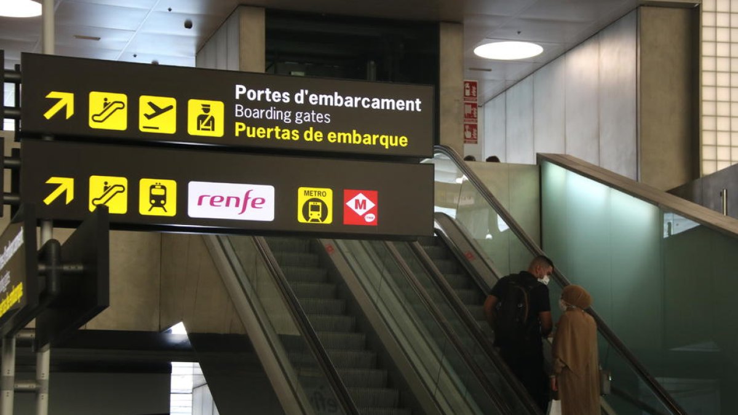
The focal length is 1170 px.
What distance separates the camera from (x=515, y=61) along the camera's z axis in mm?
20719

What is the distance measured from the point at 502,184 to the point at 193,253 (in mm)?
4758

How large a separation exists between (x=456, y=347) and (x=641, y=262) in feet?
7.53

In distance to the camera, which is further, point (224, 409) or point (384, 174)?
point (224, 409)

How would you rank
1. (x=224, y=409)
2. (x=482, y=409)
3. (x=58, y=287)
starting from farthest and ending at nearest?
(x=224, y=409), (x=482, y=409), (x=58, y=287)

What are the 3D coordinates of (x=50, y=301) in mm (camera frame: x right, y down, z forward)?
(-1229, 363, 4520)

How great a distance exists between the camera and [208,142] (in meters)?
6.26

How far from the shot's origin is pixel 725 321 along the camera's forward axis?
9.38 meters

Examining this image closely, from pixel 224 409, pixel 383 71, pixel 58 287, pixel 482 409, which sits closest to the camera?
pixel 58 287

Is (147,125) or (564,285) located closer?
(147,125)

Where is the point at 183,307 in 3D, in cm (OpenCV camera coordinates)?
(-210, 114, 1331)

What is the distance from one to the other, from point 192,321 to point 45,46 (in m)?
6.71

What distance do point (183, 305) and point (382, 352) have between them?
133 inches

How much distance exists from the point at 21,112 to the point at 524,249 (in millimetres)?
6743

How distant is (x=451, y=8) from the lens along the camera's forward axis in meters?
17.4

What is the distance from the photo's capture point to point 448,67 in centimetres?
1823

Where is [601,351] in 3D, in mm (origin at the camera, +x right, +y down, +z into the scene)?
(2011, 1243, 10133)

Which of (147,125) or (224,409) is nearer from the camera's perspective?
(147,125)

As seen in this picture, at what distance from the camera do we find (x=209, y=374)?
38.8 feet

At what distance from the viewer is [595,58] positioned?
18734 millimetres

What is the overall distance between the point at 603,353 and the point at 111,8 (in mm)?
9919

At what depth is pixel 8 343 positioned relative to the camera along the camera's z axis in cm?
560

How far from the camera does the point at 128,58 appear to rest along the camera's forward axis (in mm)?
20297
